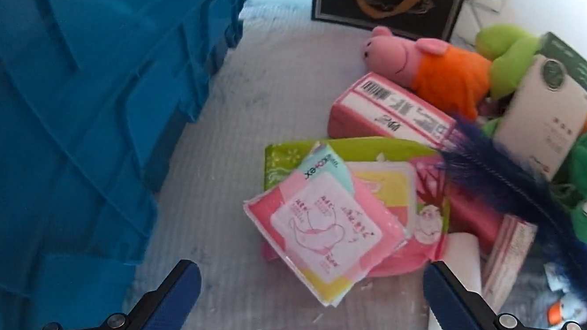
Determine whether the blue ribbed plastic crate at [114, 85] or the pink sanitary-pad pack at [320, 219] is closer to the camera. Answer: the blue ribbed plastic crate
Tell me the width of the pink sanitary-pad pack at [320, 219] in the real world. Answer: 7.9 centimetres
